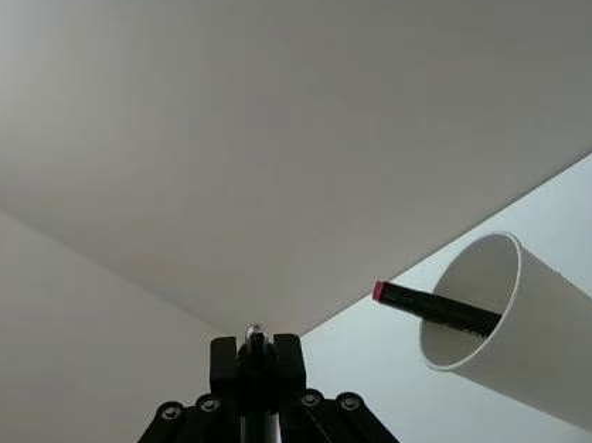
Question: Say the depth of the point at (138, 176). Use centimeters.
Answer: 75.9 cm.

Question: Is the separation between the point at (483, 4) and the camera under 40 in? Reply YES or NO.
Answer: YES

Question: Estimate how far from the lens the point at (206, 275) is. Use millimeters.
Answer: The point at (206, 275) sits about 942 mm away.

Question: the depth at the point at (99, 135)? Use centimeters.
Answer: It's about 70.7 cm away.

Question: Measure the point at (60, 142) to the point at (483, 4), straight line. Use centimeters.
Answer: It's about 57.6 cm.

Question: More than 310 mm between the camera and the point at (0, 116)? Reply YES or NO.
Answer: YES

